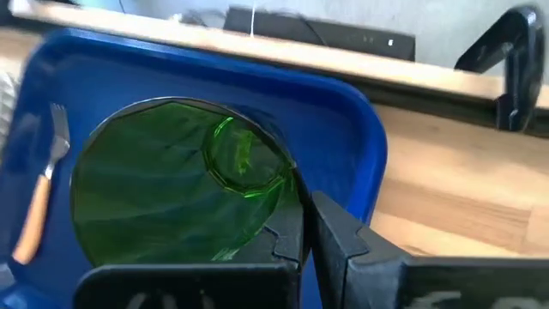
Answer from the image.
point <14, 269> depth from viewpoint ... 36.7 centimeters
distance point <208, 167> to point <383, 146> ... 16.2 centimeters
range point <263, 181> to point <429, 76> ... 19.4 centimeters
